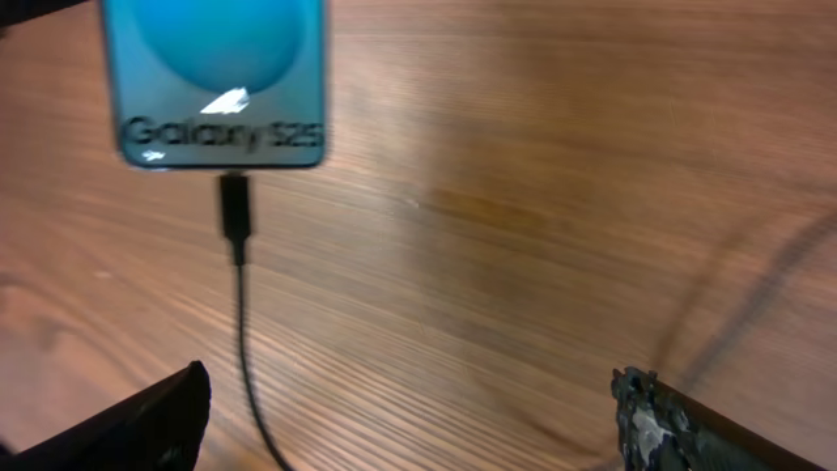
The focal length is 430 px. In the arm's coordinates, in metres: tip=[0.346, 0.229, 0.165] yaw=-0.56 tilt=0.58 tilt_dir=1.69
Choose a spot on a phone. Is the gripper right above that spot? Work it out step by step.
Phone: at (216, 60)
Where the gripper would land: (526, 294)
Error right in the picture ≈ -0.079 m
Error up in the picture ≈ 0.094 m
Picture right, in the arm's axes = (cos(yaw), sin(yaw)) = (cos(-0.56), sin(-0.56)) = (0.847, -0.531)
Picture up, in the arm's axes = (-sin(yaw), cos(yaw)) = (0.531, 0.847)
Move = error right * picture right + error up * picture up = -0.079 * (0.847, -0.531) + 0.094 * (0.531, 0.847) = (-0.017, 0.122) m
New position = tip + move = (0.346, 0.229) + (-0.017, 0.122) = (0.329, 0.351) m
Length of the move = sqrt((-0.017)^2 + 0.122^2) = 0.123 m
Lined up (within 0.02 m)? 0.123 >= 0.02, so no
